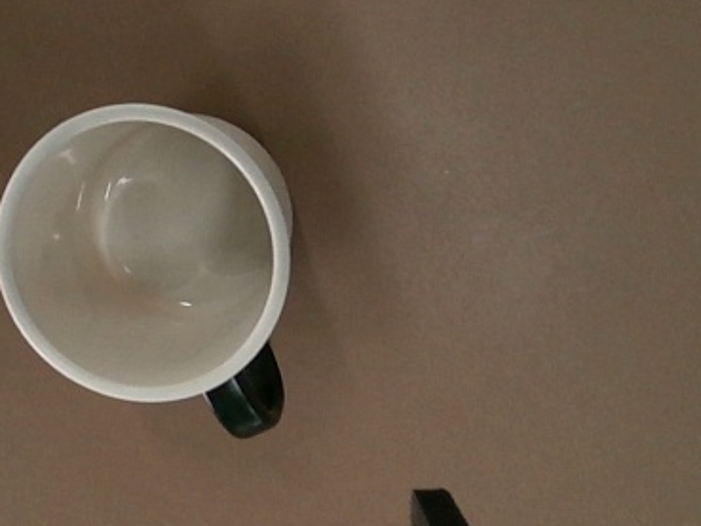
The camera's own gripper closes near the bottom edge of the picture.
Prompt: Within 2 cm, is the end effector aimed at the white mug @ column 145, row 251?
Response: no

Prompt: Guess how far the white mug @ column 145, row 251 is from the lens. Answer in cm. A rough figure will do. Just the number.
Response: 32

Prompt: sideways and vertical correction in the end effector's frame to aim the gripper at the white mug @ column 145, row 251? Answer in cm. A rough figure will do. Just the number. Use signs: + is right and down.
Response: -3, -3

